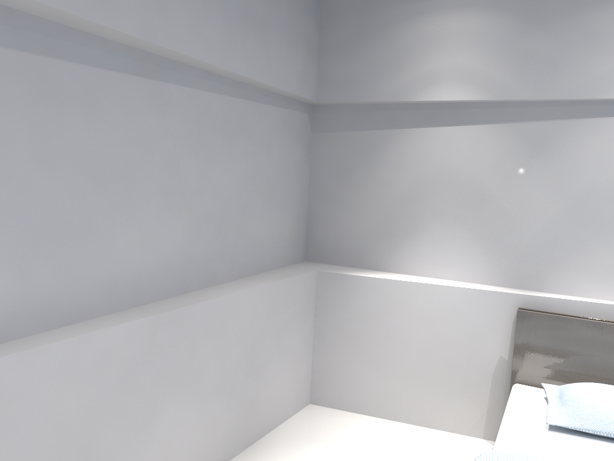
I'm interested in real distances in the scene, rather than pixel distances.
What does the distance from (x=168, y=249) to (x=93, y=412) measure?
31.0 inches

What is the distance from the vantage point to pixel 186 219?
2.58 m

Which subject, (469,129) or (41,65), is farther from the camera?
(469,129)

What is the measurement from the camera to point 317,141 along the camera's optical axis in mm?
3690

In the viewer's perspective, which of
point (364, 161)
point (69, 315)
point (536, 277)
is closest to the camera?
point (69, 315)

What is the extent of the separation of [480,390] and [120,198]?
231cm

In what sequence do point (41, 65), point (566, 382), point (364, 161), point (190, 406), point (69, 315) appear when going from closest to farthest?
point (41, 65), point (69, 315), point (190, 406), point (566, 382), point (364, 161)

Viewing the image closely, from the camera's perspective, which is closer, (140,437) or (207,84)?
(140,437)

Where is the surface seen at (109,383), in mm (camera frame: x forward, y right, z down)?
(2049, -761, 590)

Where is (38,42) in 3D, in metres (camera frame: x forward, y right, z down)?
(1.81, -0.91, -0.64)

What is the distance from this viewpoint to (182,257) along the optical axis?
8.48 feet

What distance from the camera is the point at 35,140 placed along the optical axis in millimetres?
1829

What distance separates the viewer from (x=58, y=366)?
1.85 m

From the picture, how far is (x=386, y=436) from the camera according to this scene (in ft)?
10.3

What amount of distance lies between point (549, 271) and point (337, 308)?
128cm

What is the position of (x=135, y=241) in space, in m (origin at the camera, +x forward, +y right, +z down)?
(2.30, -0.74, 0.05)

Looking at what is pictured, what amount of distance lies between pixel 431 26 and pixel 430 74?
0.94 ft

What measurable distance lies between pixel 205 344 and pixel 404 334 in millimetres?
1327

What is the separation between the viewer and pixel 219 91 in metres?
2.73

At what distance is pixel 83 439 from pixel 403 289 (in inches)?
77.5

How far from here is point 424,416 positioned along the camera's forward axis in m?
3.29

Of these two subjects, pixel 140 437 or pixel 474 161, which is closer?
pixel 140 437

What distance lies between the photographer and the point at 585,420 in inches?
92.7
